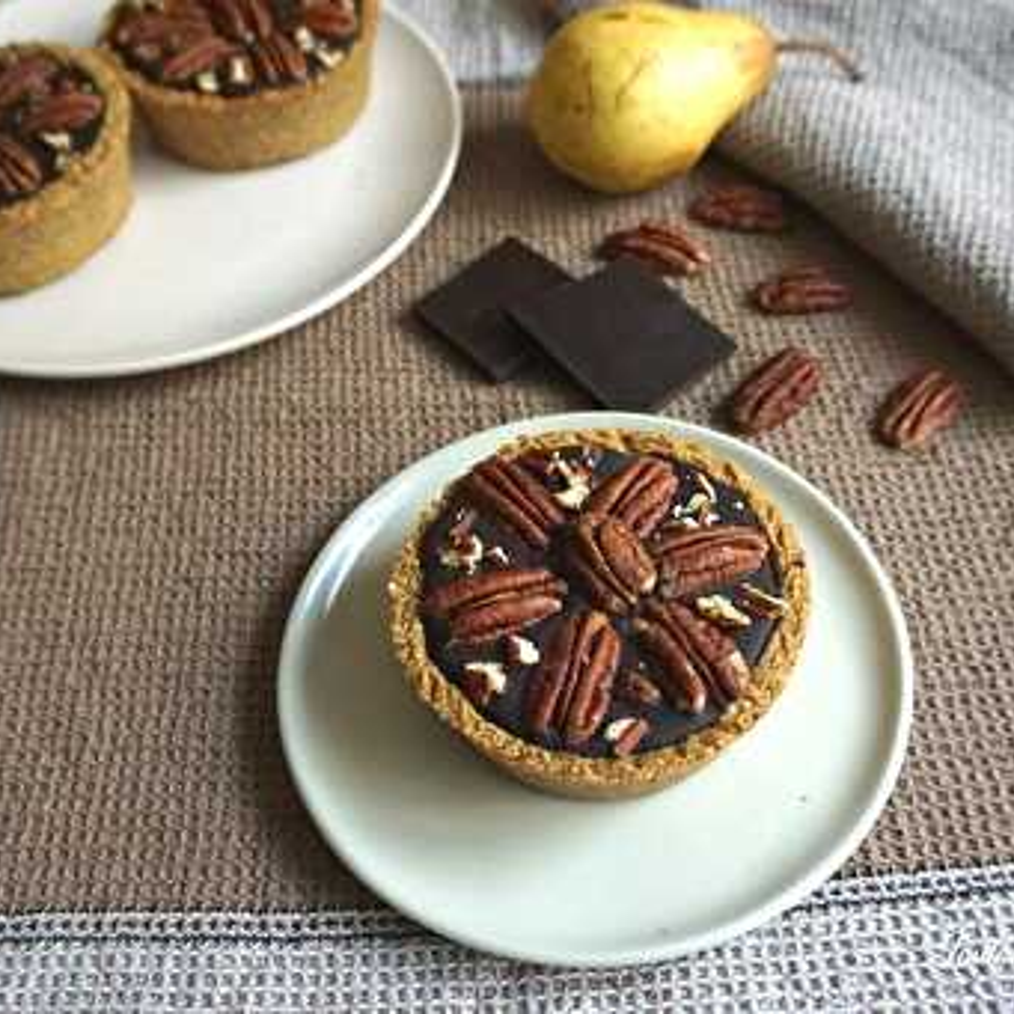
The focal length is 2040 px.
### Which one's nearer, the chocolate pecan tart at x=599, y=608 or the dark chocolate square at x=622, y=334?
the chocolate pecan tart

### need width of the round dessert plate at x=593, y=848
15.3 cm

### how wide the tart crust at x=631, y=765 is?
9.4 cm

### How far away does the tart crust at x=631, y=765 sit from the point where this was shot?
47.6 cm

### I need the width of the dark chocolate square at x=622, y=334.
4.2 cm

